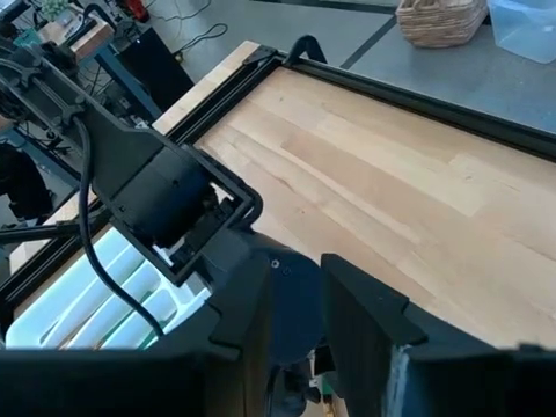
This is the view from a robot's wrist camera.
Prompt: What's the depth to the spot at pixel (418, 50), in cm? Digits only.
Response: 209.8

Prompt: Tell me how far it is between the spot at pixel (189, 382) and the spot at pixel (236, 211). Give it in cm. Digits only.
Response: 22.3

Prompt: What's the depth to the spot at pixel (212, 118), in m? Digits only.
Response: 0.764

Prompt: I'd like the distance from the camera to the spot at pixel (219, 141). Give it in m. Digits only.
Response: 0.720

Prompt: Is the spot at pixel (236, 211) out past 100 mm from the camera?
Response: Yes.

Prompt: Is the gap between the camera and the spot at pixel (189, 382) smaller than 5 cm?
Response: Yes.

